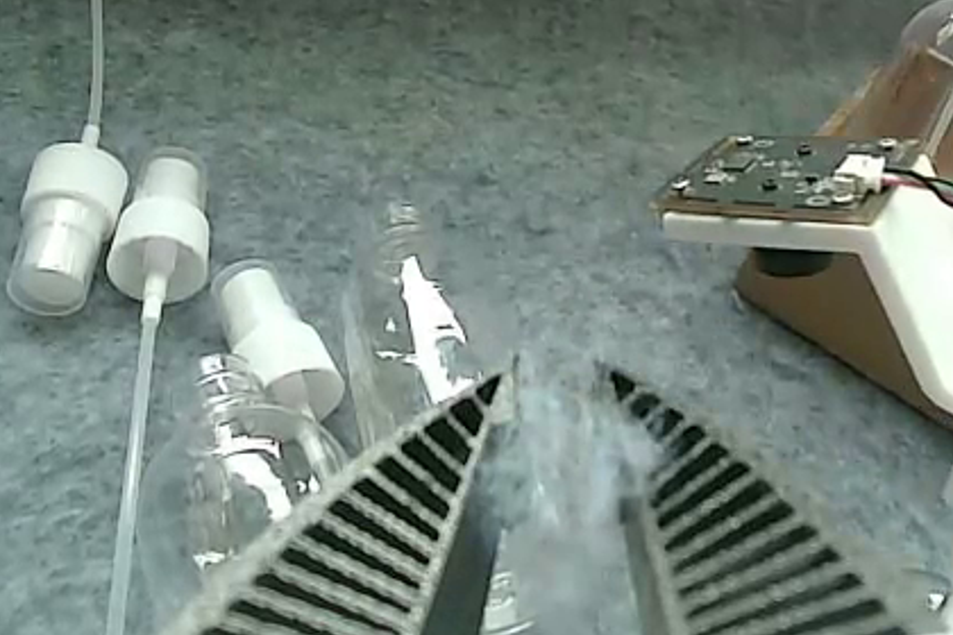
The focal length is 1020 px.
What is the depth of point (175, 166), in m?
0.274
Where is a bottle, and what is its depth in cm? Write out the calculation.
Pixel: (234, 472)
Edges: (140, 545), (278, 407)
Apparent size = √((278 − 140)² + (545 − 407)²) = 195 px
Physical size ≈ 4.1 cm
Distance from the camera = focal length × physical size / apparent size = 1020 × 4.1 / 195 = 21.4 cm
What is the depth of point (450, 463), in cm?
11.4
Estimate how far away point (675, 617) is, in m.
0.092
